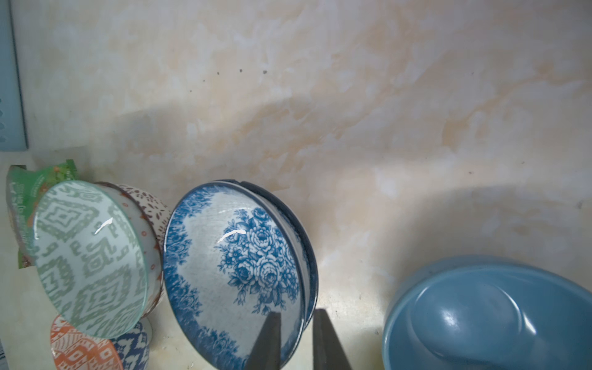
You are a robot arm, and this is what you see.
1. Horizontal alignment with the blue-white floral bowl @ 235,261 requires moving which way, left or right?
Looks like left.
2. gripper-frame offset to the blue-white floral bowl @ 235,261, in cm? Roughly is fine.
Move 5 cm left, 4 cm down and 7 cm forward.
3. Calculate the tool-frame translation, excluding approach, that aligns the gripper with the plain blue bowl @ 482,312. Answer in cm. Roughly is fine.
The alignment correction needed for the plain blue bowl @ 482,312 in the gripper's own frame is 13 cm right and 5 cm down.
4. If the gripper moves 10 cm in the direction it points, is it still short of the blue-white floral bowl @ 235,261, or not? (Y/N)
N
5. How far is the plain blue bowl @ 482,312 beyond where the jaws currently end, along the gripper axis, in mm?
It's 33 mm.
